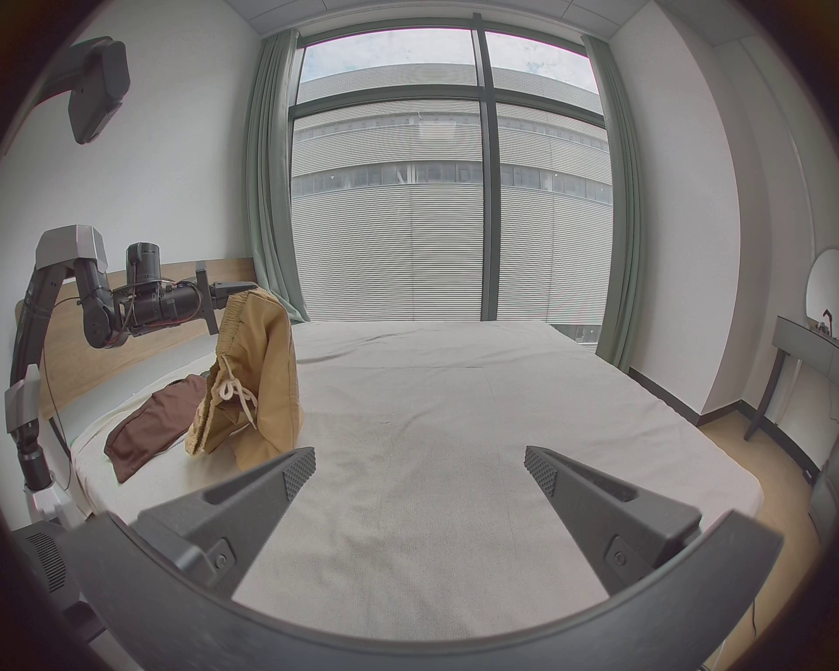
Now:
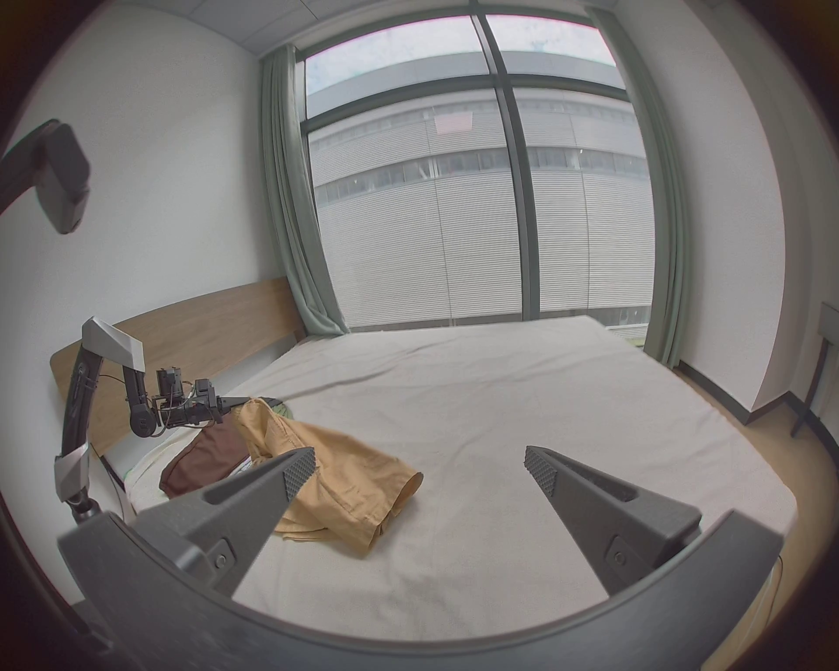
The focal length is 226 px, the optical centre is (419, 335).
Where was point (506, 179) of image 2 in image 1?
[478, 193]
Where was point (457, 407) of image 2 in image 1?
[410, 387]
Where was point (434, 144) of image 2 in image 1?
[415, 150]
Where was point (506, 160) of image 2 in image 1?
[481, 174]
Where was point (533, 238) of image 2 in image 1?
[496, 248]
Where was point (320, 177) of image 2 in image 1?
[298, 167]
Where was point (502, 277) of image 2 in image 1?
[465, 286]
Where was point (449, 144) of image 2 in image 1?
[429, 153]
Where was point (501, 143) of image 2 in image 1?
[479, 157]
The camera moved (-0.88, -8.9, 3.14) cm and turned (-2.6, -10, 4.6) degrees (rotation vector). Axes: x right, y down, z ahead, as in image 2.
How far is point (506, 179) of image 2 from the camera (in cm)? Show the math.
In image 1: (478, 193)
Lens distortion: too large to triangulate
Depth: about 119.6 cm
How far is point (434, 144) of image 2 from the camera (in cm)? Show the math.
In image 1: (415, 150)
Lens distortion: too large to triangulate
Depth: about 117.2 cm
